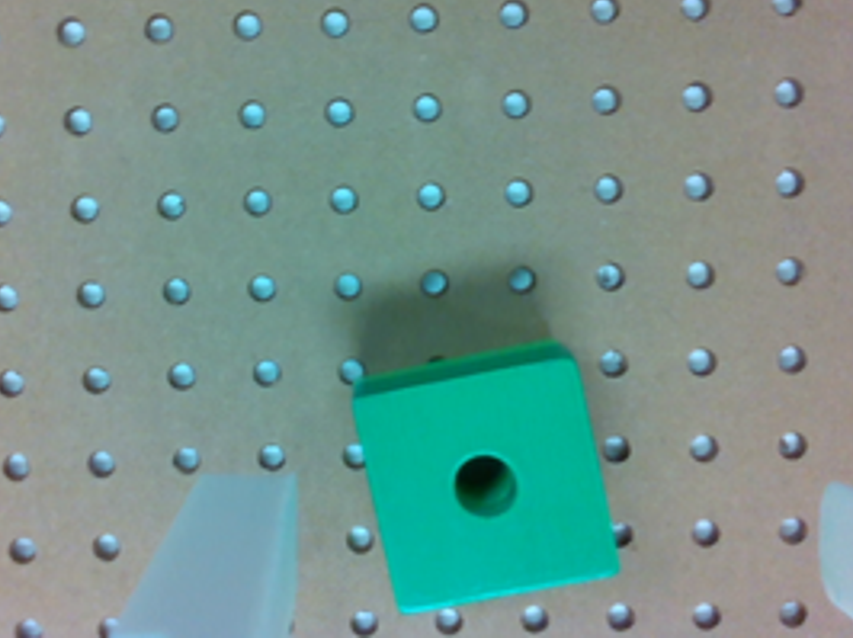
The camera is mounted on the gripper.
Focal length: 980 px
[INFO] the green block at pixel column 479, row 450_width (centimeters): 5.7
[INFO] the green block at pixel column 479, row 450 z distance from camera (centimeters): 25.2
